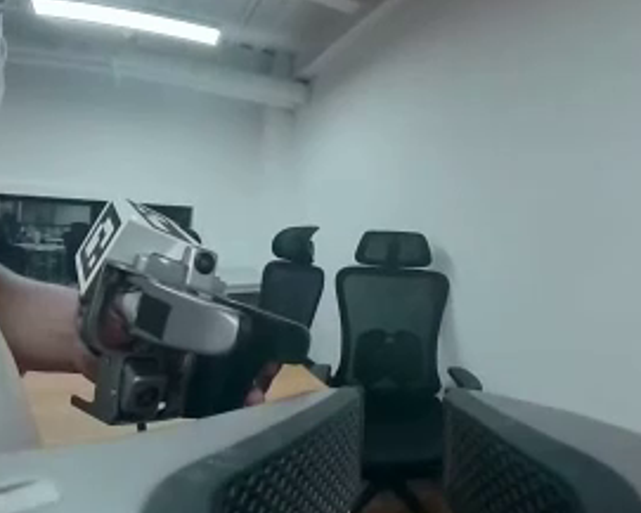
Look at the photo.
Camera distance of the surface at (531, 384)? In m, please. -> 0.861 meters
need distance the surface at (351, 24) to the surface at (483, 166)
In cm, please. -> 94.2 centimeters
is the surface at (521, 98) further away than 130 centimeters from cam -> no
